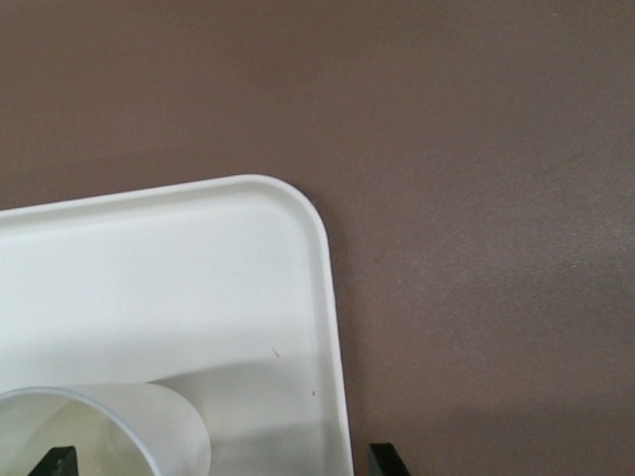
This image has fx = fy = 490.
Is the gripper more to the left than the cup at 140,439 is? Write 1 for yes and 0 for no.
0

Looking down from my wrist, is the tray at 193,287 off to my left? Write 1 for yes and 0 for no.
1

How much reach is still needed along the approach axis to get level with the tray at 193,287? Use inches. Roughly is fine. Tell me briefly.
Around 2 inches forward.

